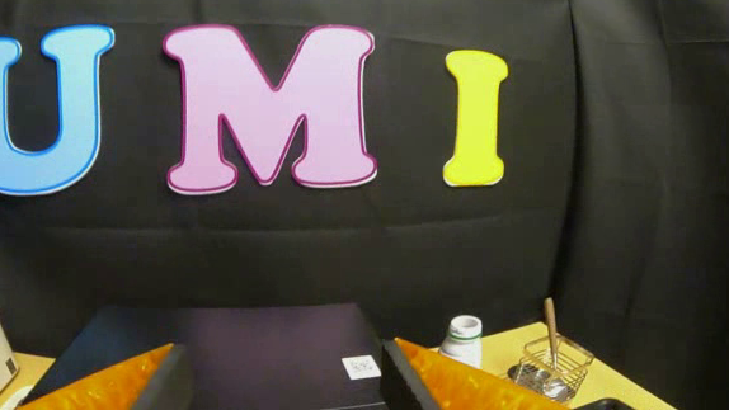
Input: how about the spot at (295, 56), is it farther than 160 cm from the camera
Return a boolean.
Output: false
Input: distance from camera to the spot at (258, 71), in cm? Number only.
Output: 64.2
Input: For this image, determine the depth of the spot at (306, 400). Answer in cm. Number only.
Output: 30.4
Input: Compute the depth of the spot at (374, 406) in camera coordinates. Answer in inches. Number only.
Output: 11.9
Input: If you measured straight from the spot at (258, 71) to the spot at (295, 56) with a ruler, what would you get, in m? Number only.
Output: 0.074
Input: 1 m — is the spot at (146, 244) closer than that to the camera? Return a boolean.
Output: true
